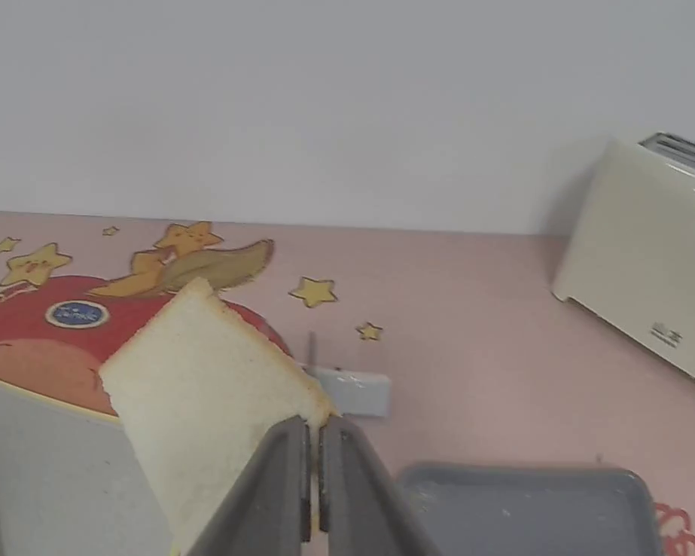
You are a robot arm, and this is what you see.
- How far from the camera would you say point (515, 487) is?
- about 21.9 cm
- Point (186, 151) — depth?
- about 39.3 cm
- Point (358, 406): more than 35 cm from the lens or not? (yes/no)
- no
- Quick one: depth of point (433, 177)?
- about 41.0 cm
